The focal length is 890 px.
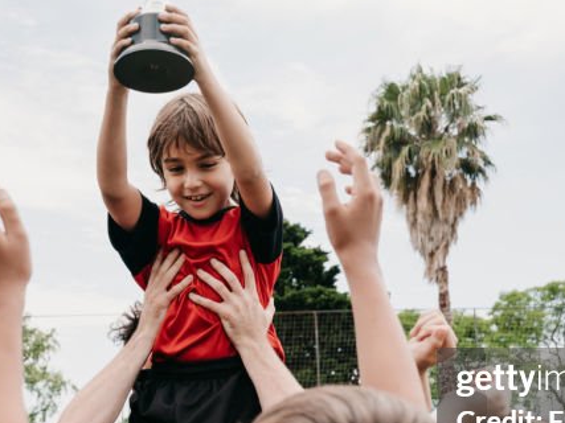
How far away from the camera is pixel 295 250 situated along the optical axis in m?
29.4

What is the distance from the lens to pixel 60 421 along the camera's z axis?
2113 mm

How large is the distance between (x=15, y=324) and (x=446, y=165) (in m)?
21.6

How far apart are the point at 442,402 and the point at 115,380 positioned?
797mm

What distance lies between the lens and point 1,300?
3.76 ft

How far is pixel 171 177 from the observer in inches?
101

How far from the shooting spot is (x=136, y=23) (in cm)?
218

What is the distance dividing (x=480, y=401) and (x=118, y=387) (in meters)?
0.88

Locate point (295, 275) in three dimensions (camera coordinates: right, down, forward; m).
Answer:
(0.45, 2.13, 29.40)

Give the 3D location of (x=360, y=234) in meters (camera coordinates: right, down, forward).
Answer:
(0.14, 0.04, 1.60)

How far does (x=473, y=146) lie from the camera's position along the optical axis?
22.9 metres

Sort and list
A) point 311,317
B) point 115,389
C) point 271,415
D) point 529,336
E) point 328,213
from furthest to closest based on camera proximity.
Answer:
point 529,336 > point 311,317 > point 115,389 > point 328,213 > point 271,415

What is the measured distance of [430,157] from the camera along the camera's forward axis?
22461 mm

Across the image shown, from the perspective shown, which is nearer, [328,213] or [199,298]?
[328,213]

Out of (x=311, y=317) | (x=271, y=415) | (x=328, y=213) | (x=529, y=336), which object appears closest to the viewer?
(x=271, y=415)

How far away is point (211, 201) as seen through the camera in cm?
256

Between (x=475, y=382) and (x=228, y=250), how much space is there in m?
0.77

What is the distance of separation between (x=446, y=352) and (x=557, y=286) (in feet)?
192

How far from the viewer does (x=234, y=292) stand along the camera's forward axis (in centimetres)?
221

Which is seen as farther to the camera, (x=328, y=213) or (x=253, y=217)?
(x=253, y=217)

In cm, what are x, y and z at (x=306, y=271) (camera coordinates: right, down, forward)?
(79, 200, 2938)

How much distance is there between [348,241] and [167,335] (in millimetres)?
996
